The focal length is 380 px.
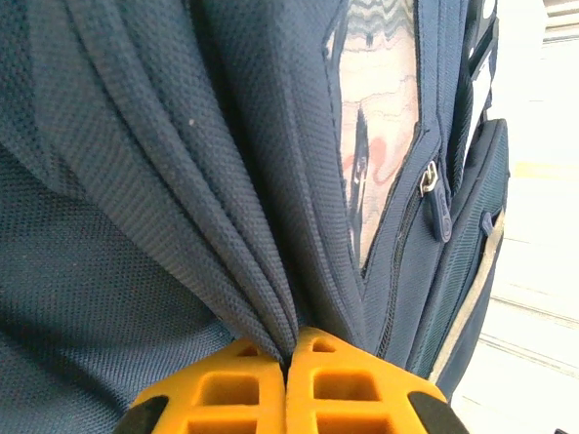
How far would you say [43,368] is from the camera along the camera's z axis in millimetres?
86

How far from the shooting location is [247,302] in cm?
7.2

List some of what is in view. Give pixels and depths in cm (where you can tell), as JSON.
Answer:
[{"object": "clear pocket window", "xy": [383, 124]}, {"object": "blue fabric", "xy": [266, 300], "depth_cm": 7.2}]

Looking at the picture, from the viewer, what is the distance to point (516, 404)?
62.1 cm

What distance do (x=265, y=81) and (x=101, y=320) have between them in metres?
0.07

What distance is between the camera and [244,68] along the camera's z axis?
6.5 cm

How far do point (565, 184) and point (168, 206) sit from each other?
714 mm

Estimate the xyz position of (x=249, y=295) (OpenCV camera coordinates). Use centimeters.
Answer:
(-0.8, 1.5, 7.2)

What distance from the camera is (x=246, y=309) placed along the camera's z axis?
72 mm

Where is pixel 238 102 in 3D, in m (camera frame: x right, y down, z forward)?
(-0.009, -0.021, 0.069)

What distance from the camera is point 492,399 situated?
64.3 cm

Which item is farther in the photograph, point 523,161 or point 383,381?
point 523,161

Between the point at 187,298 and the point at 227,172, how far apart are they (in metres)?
0.05

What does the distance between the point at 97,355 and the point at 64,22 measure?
0.08 m

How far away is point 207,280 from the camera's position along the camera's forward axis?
68 mm

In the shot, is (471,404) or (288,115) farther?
(471,404)

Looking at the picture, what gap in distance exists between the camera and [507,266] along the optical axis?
64.9 cm
